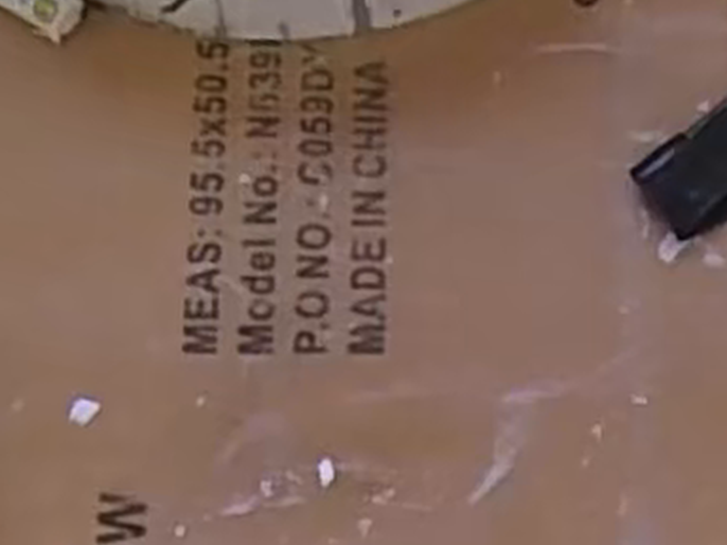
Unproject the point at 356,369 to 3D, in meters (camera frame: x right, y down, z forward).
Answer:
(-0.002, 0.027, 0.380)

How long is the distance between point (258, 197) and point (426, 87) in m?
0.058

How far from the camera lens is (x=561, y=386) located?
0.376 metres

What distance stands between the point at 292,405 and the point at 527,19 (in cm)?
13.0

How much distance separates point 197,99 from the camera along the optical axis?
0.395 m

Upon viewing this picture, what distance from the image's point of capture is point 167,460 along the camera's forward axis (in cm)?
38.0

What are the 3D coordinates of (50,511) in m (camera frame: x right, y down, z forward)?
(-0.083, 0.064, 0.377)

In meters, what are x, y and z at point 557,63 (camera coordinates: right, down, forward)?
(0.056, -0.061, 0.392)

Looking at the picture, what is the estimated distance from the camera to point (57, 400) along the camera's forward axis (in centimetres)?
38.5

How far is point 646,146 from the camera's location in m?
0.384

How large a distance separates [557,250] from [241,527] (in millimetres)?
114

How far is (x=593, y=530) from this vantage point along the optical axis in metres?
0.368

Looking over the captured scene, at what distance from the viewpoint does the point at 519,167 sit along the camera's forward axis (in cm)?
38.6

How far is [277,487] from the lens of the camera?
0.376 metres

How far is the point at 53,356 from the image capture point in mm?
387

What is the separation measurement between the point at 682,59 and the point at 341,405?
13.9 centimetres

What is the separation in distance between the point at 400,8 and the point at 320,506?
141mm

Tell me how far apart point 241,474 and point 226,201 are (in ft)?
0.248
